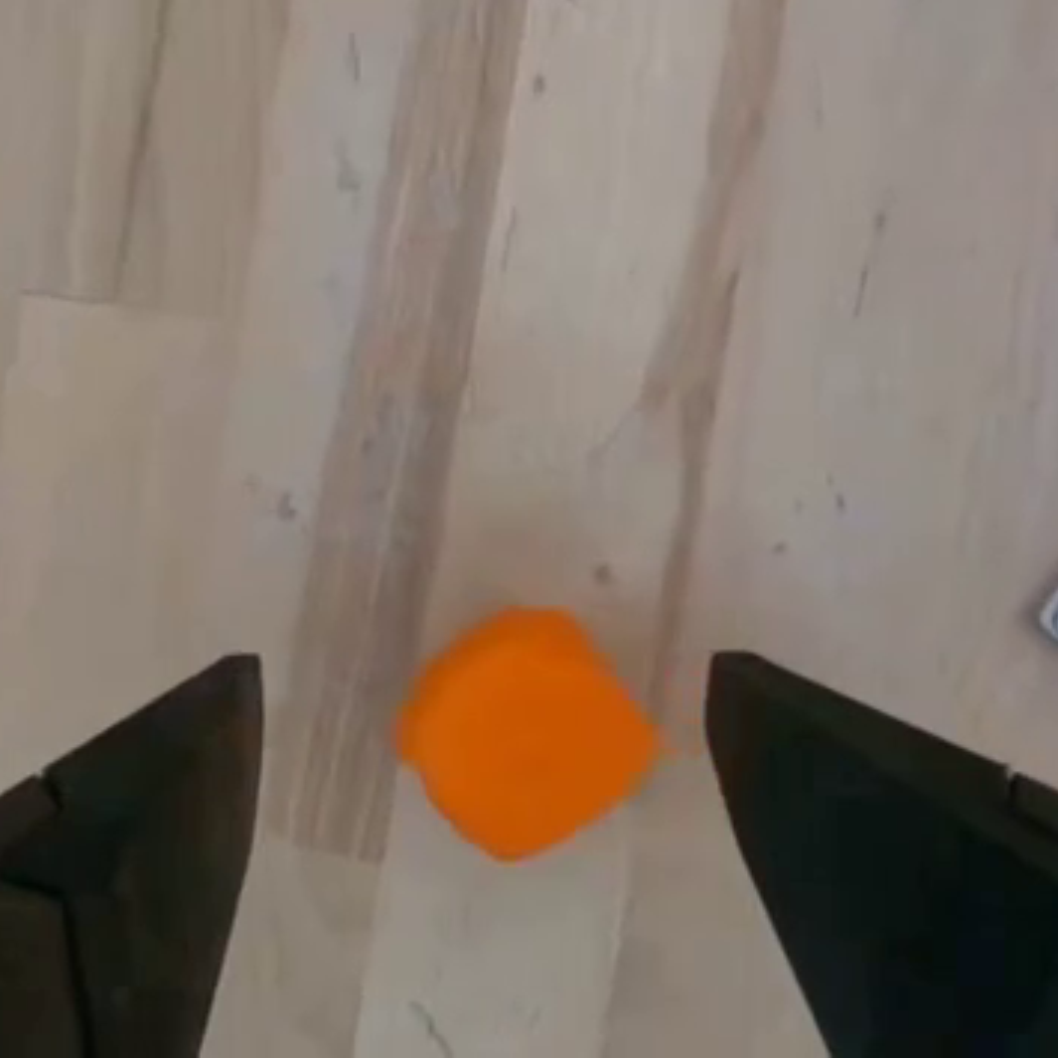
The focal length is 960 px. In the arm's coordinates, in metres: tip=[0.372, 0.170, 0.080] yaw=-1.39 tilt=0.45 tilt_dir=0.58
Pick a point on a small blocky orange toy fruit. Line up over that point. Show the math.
Small blocky orange toy fruit: at (526, 728)
Where the gripper would land: (507, 655)
Gap right in the picture ≈ 0.003 m
Gap up in the picture ≈ -0.012 m
Picture right, in the arm's axes = (cos(yaw), sin(yaw)) = (cos(-1.39), sin(-1.39)) = (0.180, -0.984)
Picture up, in the arm's axes = (-sin(yaw), cos(yaw)) = (0.984, 0.180)
Move = gap right × picture right + gap up × picture up = 0.003 × (0.180, -0.984) + (-0.012) × (0.984, 0.180) = (-0.011, -0.005) m
New position = tip + move = (0.372, 0.170) + (-0.011, -0.005) = (0.361, 0.165) m
Distance to move = √((-0.011)² + (-0.005)²) = 0.012 m
Already lined up (within 0.02 m)? 0.012 < 0.02, so yes
